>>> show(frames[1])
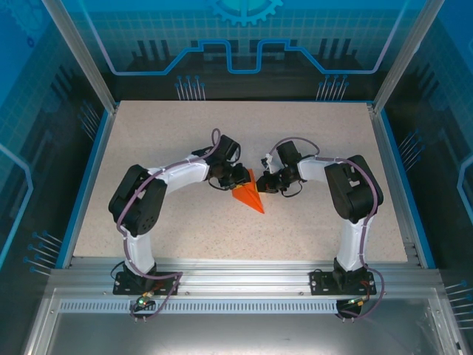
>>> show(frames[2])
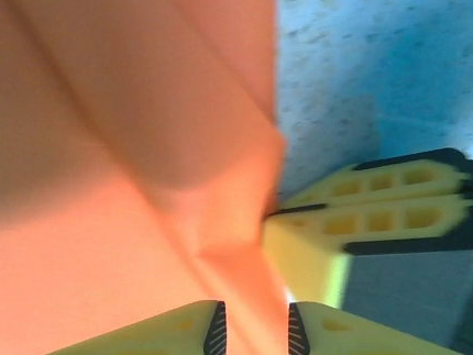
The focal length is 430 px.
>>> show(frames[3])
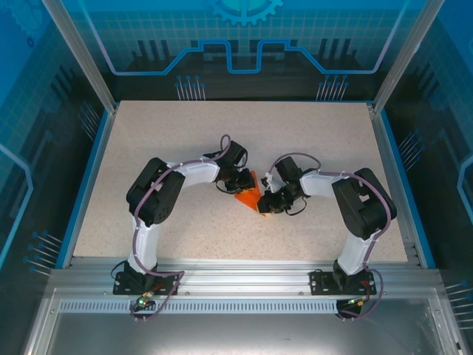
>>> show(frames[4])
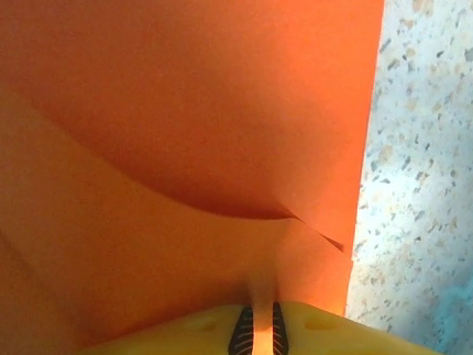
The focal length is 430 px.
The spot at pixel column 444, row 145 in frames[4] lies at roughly 10.8 cm from the camera.
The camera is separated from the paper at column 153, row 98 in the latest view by 6.3 cm.
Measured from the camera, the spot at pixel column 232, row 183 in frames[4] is 7.7 cm away.
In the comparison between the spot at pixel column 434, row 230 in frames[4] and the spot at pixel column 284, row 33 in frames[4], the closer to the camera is the spot at pixel column 284, row 33 in frames[4].
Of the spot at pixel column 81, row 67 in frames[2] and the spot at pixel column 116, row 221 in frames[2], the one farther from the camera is the spot at pixel column 116, row 221 in frames[2].
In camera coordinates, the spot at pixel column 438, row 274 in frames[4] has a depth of 13.3 cm.
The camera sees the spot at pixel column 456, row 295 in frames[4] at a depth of 14.7 cm.
